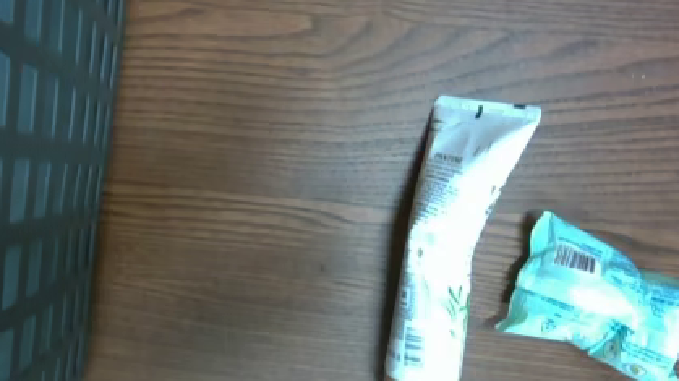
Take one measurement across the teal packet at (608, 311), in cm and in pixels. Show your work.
Actual size ≈ 6.5 cm
Opposite edges: (591, 355), (628, 260)
Apparent size = √((628 - 591)² + (355 - 260)²) = 102 px
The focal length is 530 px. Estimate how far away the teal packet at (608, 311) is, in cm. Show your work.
Depth = focal length · actual size / apparent size = 530 · 6.5 / 102 = 33.8 cm
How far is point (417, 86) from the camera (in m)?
0.352
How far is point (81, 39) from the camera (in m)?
0.267
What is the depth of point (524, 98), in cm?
34.9
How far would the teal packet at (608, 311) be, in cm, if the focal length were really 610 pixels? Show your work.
Depth = focal length · actual size / apparent size = 610 · 6.5 / 102 = 38.9 cm
